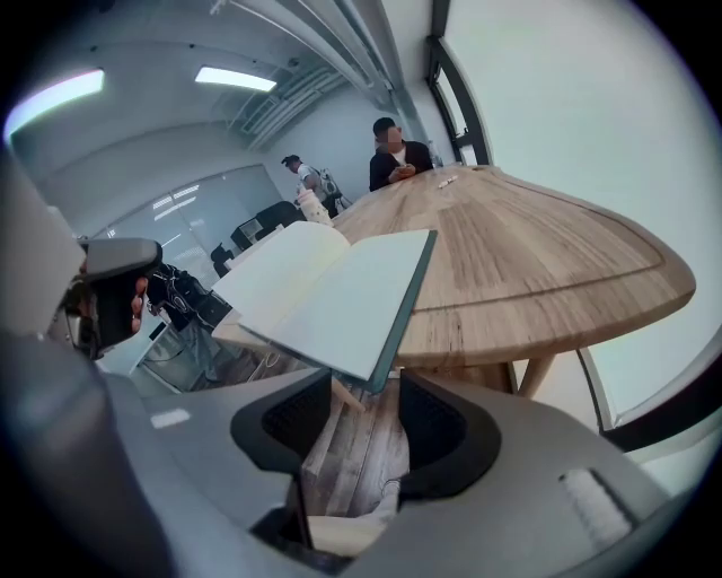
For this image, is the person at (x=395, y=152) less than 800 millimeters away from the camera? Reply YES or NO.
NO
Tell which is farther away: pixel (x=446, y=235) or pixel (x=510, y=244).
pixel (x=446, y=235)
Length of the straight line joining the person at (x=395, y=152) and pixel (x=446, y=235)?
It's about 1366 millimeters.
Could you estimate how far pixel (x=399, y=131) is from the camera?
About 970 millimeters from the camera.
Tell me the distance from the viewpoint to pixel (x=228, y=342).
That's 260 millimeters.
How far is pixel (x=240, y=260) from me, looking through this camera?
Looks like 552 millimeters.
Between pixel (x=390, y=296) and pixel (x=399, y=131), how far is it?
Best guess: 1425 millimeters.
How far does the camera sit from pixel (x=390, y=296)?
Maybe 150 millimeters.
